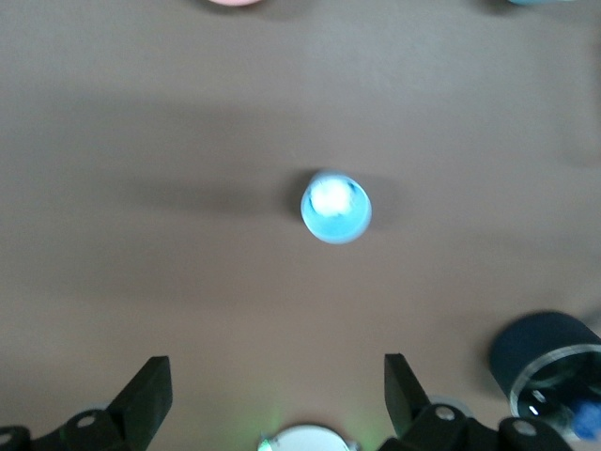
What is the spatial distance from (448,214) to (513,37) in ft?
0.73

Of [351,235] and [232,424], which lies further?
[232,424]

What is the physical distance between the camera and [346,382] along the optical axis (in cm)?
61.5

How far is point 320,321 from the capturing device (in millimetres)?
567

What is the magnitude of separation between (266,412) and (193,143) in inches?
18.77

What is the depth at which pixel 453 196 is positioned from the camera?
19.19 inches

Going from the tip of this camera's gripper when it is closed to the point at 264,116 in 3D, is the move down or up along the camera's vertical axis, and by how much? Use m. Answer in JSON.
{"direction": "up", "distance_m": 0.196}

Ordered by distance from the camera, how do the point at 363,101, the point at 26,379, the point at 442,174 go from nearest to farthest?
the point at 363,101 → the point at 442,174 → the point at 26,379

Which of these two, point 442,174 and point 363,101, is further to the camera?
point 442,174

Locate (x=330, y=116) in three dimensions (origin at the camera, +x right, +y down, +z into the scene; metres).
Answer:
(0.034, -0.136, 0.450)

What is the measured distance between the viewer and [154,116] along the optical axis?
450 millimetres

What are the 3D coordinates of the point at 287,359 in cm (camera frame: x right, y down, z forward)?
(-2.5, 21.7, 59.6)

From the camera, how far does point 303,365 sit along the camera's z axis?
0.60 m

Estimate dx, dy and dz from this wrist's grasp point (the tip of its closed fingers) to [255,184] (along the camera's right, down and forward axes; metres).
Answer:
(-0.052, -0.116, 0.320)

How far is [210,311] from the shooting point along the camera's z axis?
22.07 inches

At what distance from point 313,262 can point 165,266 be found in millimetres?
216

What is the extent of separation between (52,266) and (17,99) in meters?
0.23

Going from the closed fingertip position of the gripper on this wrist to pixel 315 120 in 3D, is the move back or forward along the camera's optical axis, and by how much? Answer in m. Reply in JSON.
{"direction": "forward", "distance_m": 0.287}

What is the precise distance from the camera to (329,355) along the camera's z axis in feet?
1.95

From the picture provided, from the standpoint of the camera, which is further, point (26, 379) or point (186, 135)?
point (26, 379)

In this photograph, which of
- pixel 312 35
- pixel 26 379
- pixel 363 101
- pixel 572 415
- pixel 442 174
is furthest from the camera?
pixel 26 379

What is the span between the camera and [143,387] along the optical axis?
0.12 metres

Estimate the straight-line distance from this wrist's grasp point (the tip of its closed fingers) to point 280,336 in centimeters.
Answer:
43.1

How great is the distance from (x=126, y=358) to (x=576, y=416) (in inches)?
27.15

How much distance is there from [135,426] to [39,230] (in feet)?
1.67

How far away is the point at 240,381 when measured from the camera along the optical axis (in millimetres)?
614

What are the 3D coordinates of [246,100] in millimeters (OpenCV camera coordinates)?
(-69, -155, 443)
